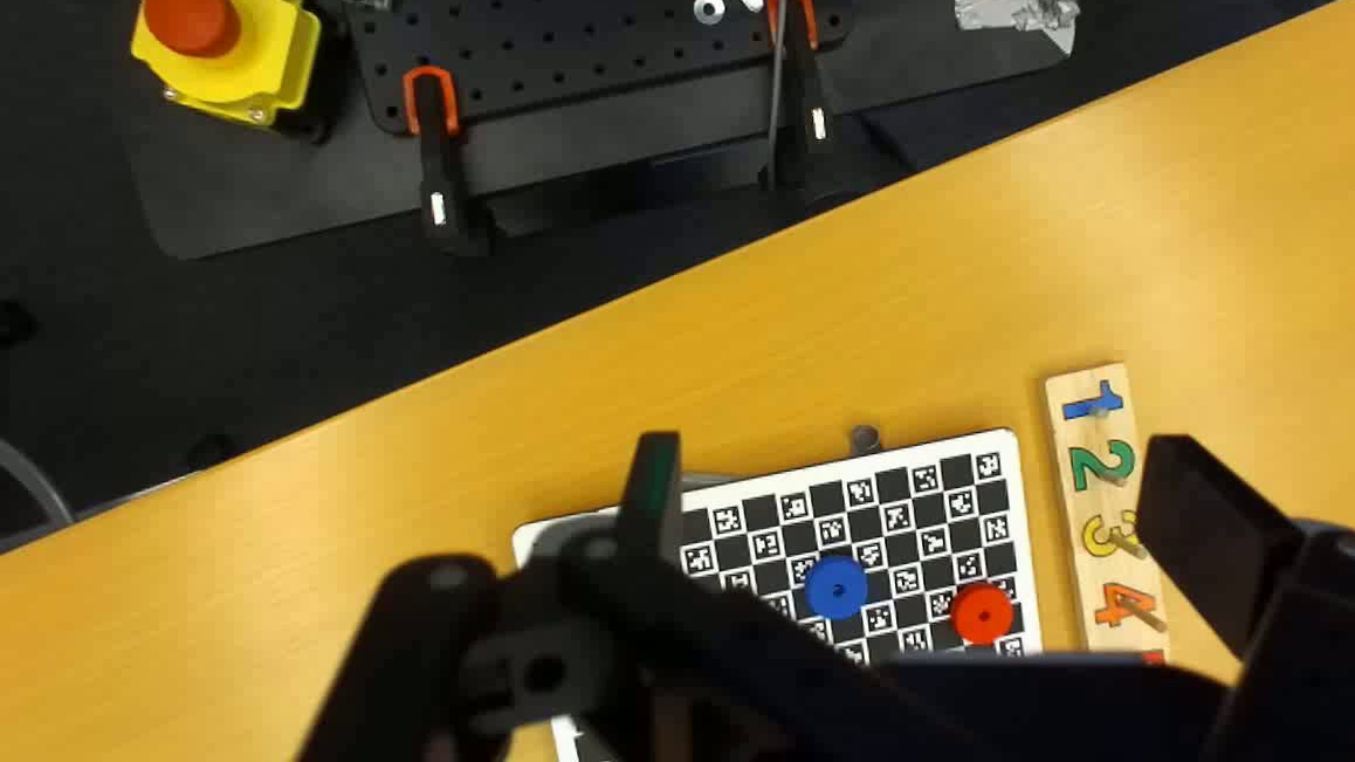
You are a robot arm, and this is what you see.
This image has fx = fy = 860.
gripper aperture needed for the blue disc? Approximately 0.036 m.
